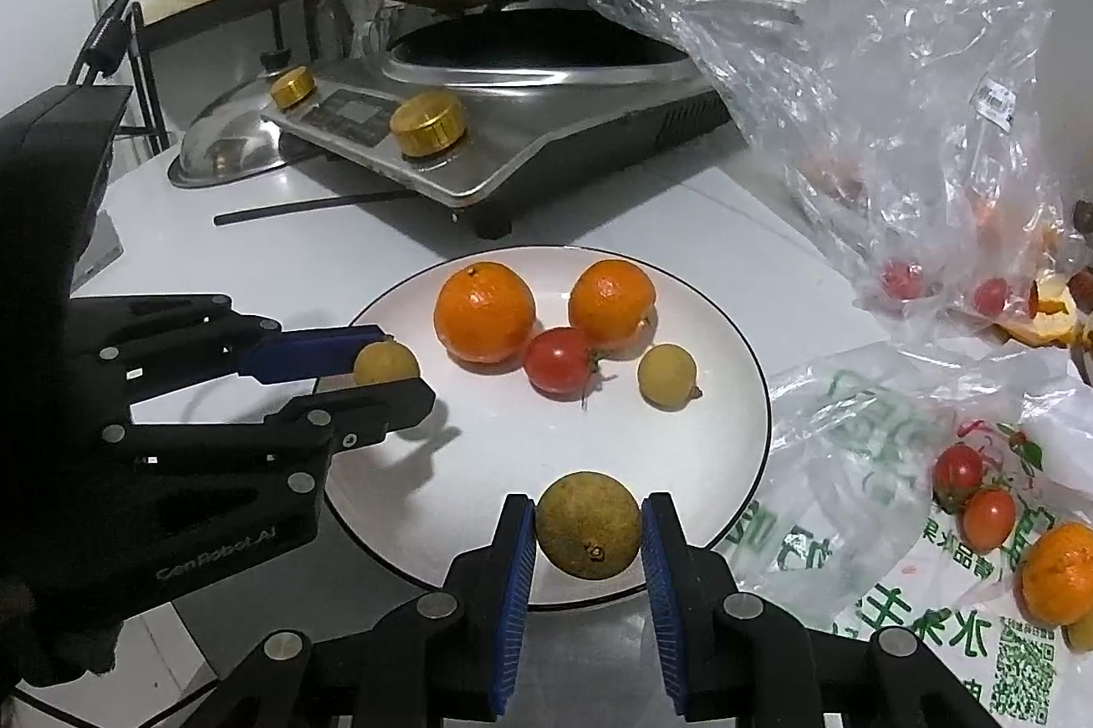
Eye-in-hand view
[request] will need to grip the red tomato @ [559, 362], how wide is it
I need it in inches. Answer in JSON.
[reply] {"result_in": 1.1}
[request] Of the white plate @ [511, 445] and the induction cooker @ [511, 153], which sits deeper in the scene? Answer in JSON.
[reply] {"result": "induction cooker"}
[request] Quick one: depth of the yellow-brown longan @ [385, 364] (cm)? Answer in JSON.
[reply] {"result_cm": 17.1}
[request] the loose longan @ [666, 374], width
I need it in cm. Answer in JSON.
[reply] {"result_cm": 2.4}
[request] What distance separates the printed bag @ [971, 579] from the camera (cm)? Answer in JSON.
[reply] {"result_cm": 16.2}
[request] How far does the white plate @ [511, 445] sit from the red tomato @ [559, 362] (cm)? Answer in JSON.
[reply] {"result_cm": 3.8}
